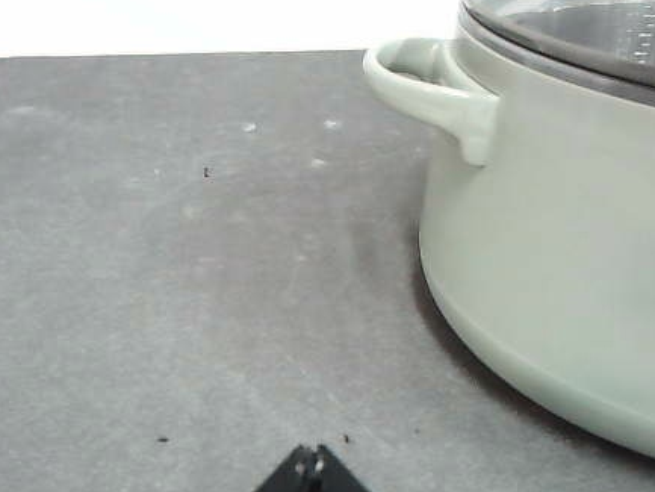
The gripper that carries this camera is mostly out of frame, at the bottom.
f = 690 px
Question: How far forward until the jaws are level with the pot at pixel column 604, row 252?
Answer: 4 in

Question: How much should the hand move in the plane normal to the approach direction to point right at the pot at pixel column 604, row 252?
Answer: right: 4 in / up: 1 in

